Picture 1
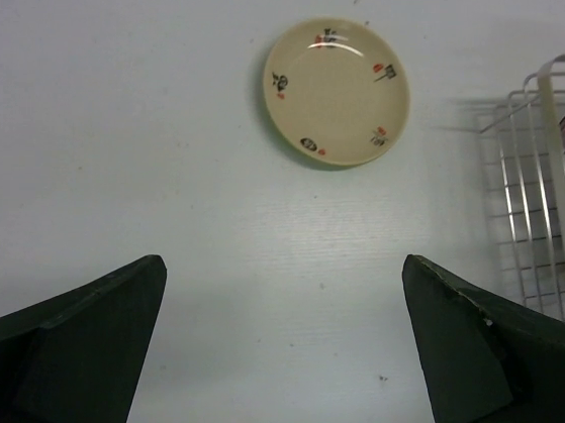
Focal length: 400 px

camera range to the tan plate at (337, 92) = 40cm
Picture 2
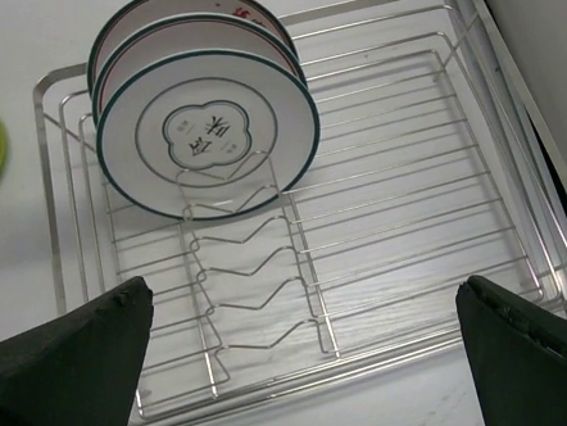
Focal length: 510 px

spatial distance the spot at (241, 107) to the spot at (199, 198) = 10cm
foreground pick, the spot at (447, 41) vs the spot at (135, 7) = The spot at (135, 7)
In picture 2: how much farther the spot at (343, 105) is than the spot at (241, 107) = 12cm
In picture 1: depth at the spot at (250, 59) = 40cm
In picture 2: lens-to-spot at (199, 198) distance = 47cm
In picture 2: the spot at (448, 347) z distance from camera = 45cm
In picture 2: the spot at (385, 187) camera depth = 50cm
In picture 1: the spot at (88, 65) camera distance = 37cm
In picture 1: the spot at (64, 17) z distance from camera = 37cm
